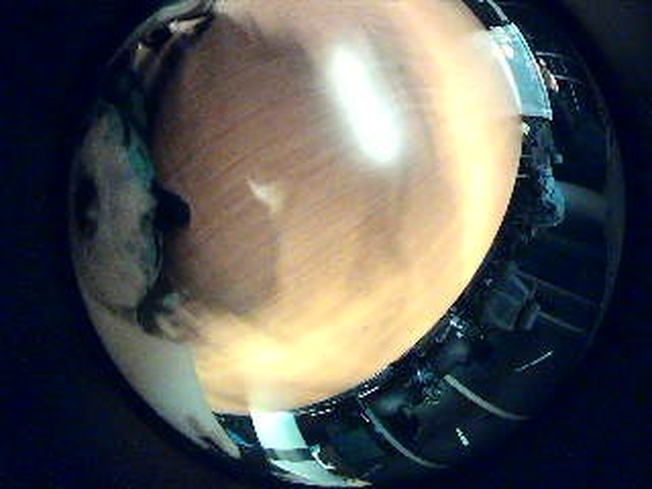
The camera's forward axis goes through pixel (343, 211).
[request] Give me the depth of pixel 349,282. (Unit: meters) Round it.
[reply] roughly 0.07 meters
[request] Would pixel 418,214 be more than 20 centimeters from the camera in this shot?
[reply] no
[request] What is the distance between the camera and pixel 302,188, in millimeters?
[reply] roughly 56 millimeters
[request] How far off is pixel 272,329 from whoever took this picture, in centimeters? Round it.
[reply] roughly 6 centimeters
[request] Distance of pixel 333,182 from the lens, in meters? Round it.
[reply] roughly 0.06 meters
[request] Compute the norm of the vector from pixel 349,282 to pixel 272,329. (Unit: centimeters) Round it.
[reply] roughly 5 centimeters
